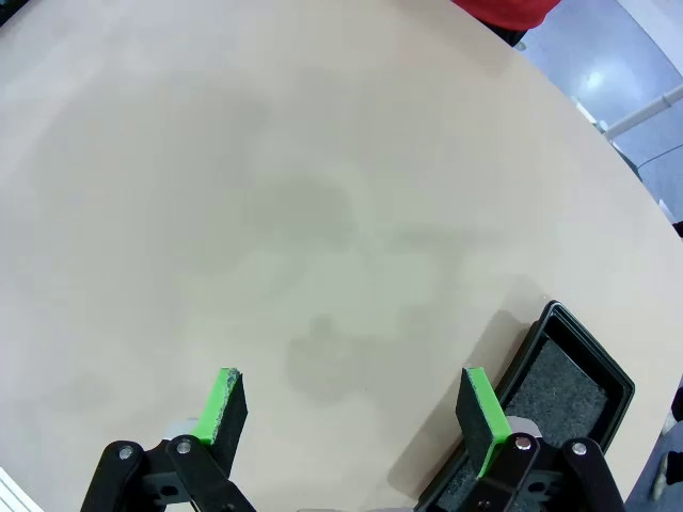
- Find the distance between the shallow black tray @ 554,404 and the camera. Answer in centimetres. A rough figure will do. Just the number.
= 26
- What is the true 3D distance from the shallow black tray @ 554,404 to pixel 70,340? Answer in centimetres. A rough figure will do. Just the number.
= 37
- hey which is further back, pixel 427,149 or pixel 585,464
= pixel 427,149
- Pixel 523,115 vs pixel 49,396: how much deeper into the scene is the first? Answer in centimetres. A rough figure will do. Just the number.
= 10
- Say whether pixel 111,401 is located less than 30 cm from the camera that shot this. (Y/N)
= Y.
- camera to pixel 70,340 distance pls
Answer in centimetres. A rough figure will do. Just the number.
= 22
